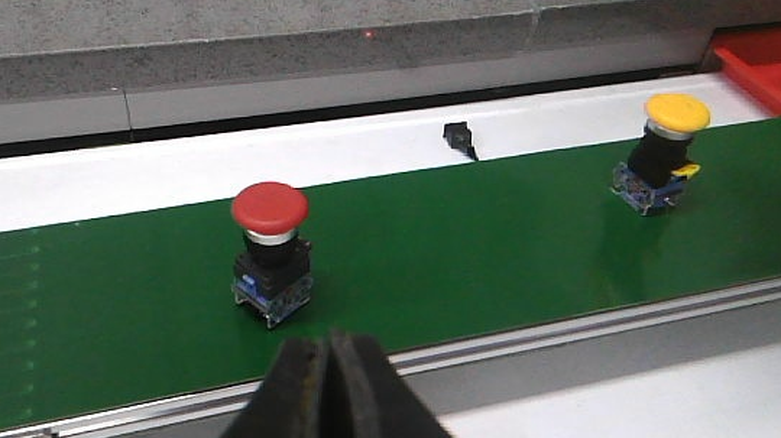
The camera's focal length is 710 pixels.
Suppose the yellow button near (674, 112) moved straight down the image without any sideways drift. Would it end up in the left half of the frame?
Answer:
No.
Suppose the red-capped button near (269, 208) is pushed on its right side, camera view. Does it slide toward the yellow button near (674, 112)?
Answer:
No.
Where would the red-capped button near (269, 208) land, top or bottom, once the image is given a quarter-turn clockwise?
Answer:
Top.
